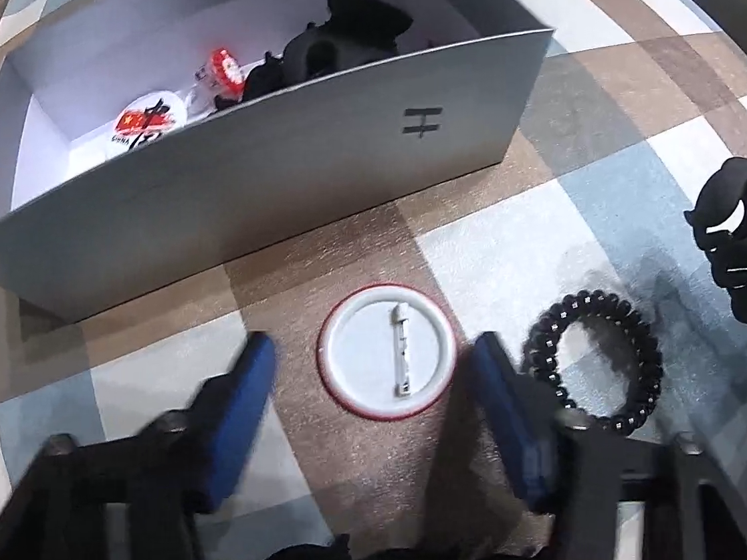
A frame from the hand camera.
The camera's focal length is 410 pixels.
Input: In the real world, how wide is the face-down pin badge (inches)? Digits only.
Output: 1.6
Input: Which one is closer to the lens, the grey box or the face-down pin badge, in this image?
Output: grey box
